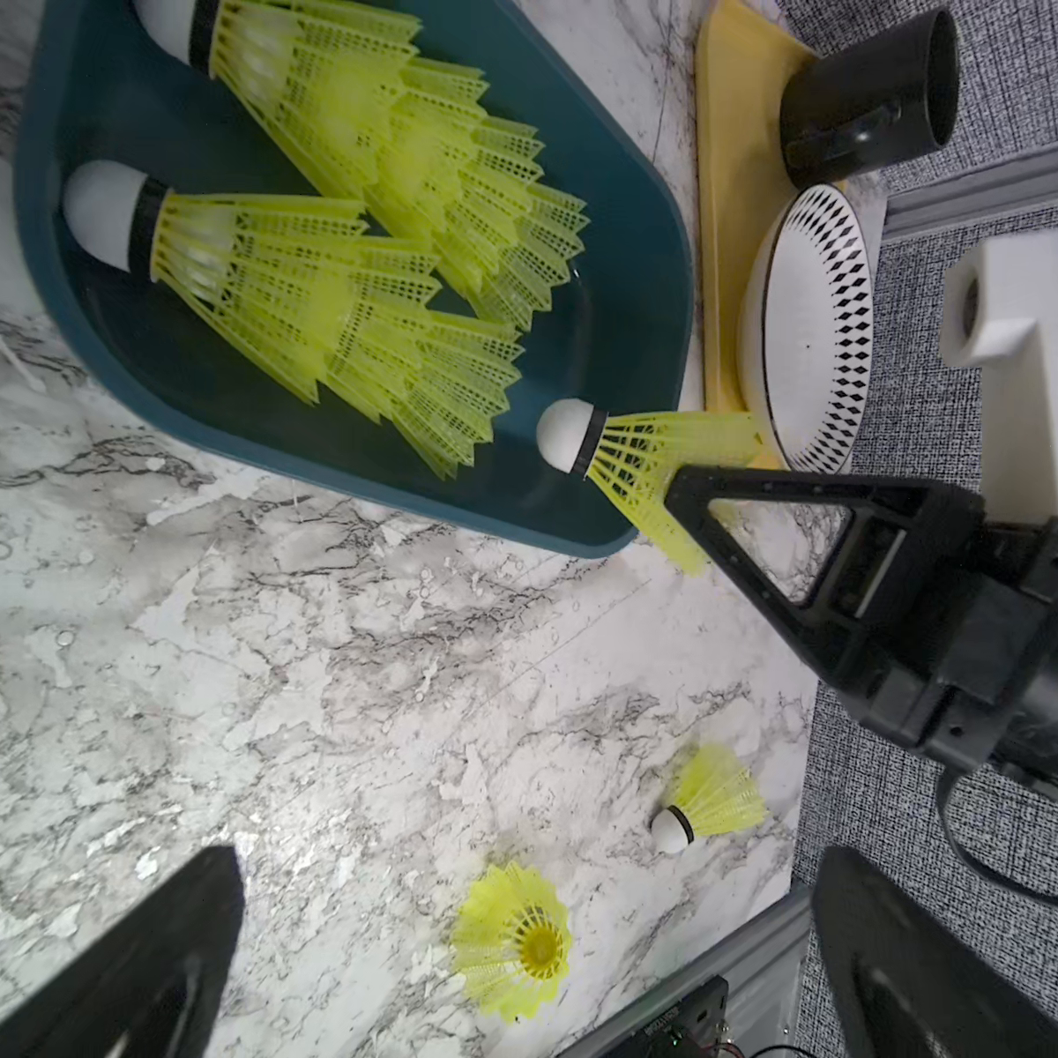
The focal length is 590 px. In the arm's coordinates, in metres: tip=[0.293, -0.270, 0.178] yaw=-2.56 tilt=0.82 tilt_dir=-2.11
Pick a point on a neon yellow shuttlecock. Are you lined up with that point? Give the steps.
Neon yellow shuttlecock: at (513, 920)
Going straight down, the gripper lands at: (196, 641)
Error right in the image ≈ 0.144 m
Error up in the image ≈ -0.176 m
Image right, in the arm's axes = (cos(yaw), sin(yaw)) = (cos(-2.56), sin(-2.56)) = (-0.836, -0.549)
Image up, in the arm's axes = (-sin(yaw), cos(yaw)) = (0.549, -0.836)
Move = error right × image right + error up × image up = 0.144 × (-0.836, -0.549) + (-0.176) × (0.549, -0.836) = (-0.217, 0.068) m
New position = tip + move = (0.293, -0.270) + (-0.217, 0.068) = (0.076, -0.202) m
Length of the move = √((-0.217)² + 0.068²) = 0.227 m
Lined up (within 0.02 m)? 0.227 ≥ 0.02, so no
